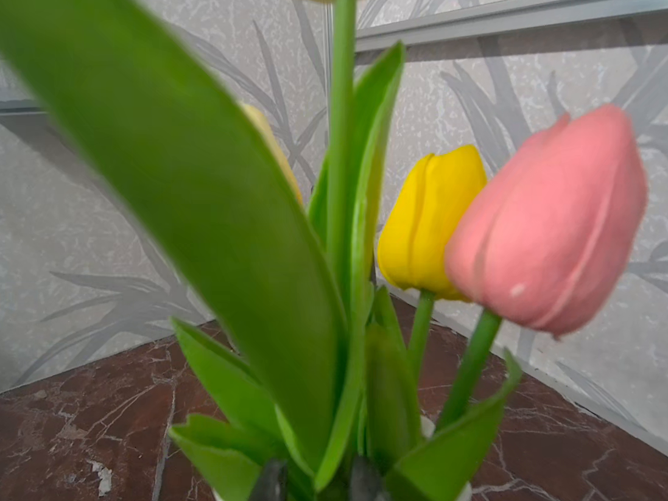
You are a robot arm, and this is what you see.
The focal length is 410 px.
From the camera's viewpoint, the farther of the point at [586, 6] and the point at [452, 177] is the point at [586, 6].
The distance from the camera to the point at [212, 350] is 11 cm.
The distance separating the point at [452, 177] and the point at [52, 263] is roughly 66 cm.
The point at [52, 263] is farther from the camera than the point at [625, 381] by 12 cm.
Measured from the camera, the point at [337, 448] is 9 cm away.
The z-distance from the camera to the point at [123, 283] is 66 cm.
